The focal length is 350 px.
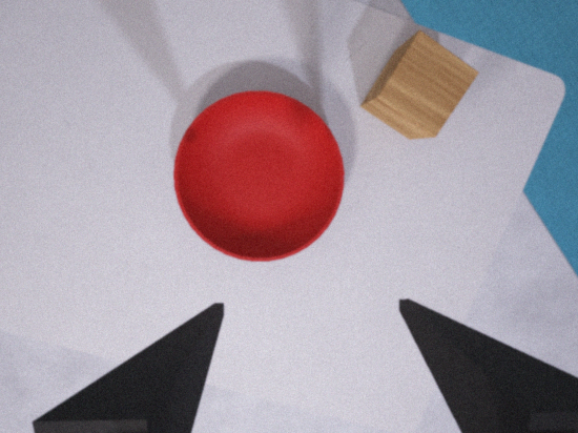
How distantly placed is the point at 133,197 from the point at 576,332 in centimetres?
40.4

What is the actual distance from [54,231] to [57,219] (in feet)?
0.036

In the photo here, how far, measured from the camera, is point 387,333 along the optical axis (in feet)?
1.010

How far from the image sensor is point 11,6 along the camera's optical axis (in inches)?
9.81

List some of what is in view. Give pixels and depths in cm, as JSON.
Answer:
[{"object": "bowl", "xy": [259, 176], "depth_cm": 27.4}, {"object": "cube", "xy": [419, 87], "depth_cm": 22.5}]

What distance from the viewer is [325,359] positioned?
310 millimetres

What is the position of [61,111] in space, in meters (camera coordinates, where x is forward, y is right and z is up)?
(0.263, -0.173, 0.079)

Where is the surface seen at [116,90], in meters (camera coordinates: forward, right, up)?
(0.262, -0.131, 0.095)

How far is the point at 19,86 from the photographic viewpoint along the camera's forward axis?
0.259 m

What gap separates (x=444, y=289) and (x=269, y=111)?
0.686ft

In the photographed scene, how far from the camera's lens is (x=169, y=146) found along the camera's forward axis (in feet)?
0.890

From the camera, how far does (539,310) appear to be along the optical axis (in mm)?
310

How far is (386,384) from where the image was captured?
1.040 ft

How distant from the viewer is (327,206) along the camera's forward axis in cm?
26.5

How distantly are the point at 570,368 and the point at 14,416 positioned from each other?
0.509m
